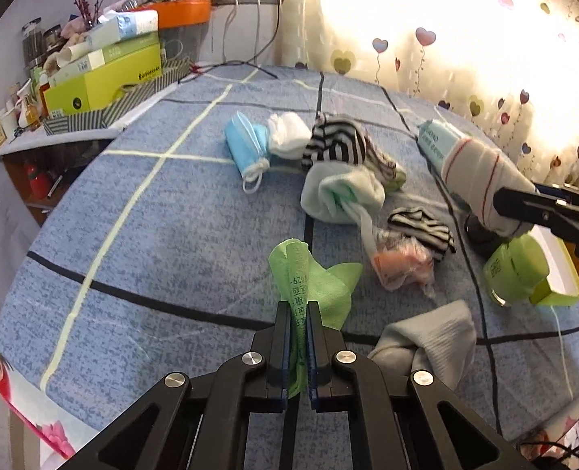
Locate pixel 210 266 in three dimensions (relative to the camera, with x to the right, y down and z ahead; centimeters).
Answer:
(-5.5, 2.1, 16.5)

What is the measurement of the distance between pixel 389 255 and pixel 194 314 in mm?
131

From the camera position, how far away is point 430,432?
3.8 cm

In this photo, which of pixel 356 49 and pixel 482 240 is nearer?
pixel 482 240

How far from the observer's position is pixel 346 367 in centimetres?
6.8

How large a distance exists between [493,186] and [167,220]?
0.24 m

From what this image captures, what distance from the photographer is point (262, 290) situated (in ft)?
0.52

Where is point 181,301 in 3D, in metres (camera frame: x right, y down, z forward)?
(-0.070, 0.042, 0.147)

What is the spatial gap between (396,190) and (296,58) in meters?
0.50

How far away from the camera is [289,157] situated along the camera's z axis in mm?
228

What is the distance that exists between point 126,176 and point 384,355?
273 millimetres

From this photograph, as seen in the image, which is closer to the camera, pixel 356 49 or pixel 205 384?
pixel 205 384

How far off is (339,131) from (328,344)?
169 mm

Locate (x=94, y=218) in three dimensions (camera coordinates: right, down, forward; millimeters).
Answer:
(-180, -17, 177)

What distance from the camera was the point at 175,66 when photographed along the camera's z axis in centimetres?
48.8

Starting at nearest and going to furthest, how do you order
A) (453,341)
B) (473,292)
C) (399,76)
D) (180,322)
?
1. (453,341)
2. (180,322)
3. (473,292)
4. (399,76)

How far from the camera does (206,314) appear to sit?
14.4 cm

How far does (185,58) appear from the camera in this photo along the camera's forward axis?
0.53 meters

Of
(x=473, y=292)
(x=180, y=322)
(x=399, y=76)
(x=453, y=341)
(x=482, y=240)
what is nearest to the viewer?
(x=453, y=341)

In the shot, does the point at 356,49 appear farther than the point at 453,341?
Yes

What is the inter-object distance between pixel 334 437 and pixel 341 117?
22.8cm

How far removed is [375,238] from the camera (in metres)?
0.16

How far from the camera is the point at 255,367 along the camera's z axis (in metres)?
0.07
